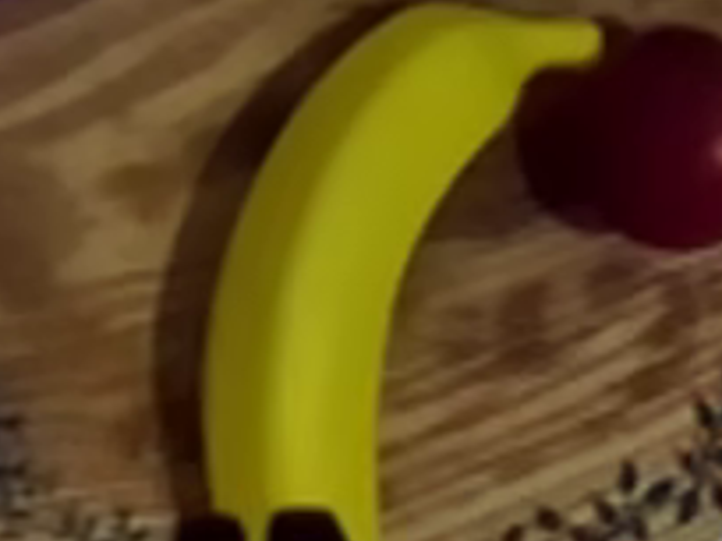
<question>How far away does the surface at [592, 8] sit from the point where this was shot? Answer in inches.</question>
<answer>Around 13.0 inches.</answer>
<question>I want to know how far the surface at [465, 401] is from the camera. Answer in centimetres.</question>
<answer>Around 32.4 centimetres.</answer>
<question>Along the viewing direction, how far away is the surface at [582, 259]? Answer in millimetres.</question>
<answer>Around 336 millimetres.</answer>
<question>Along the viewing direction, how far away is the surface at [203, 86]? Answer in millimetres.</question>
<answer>Around 292 millimetres.</answer>
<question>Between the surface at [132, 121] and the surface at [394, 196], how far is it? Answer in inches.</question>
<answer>Around 2.3 inches.</answer>
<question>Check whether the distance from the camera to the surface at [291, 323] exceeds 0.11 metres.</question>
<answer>Yes.</answer>
